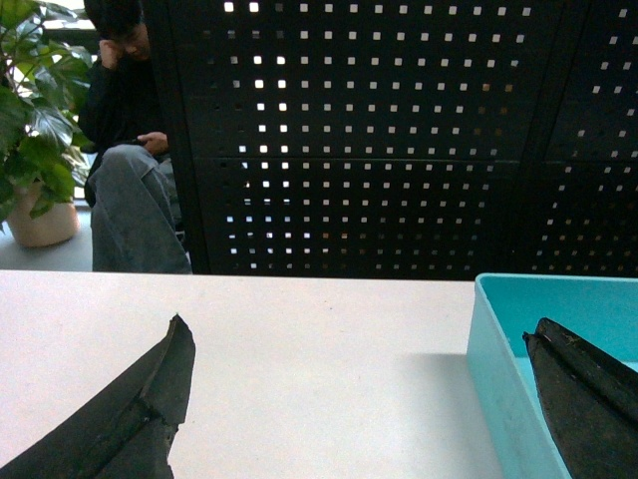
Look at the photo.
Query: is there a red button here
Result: No
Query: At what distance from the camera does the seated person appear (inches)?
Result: 39.6 inches.
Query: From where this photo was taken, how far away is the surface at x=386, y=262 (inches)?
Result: 32.9 inches from the camera.
